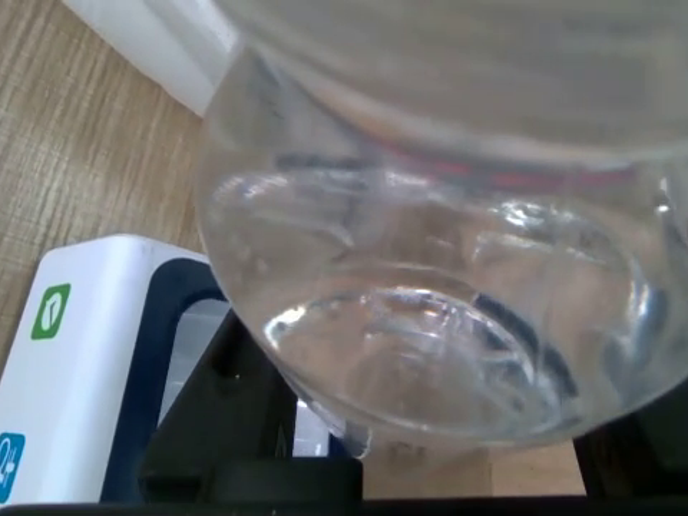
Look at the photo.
the spot at x=174, y=91 further from lens than the spot at x=63, y=58
Answer yes or no. -> yes
How far away does the spot at x=174, y=29 sit from the point where this was shot, in centimeters? Round it. -> 21
Give me the depth of the spot at x=151, y=93. Answer in centimeters. Round it. -> 23
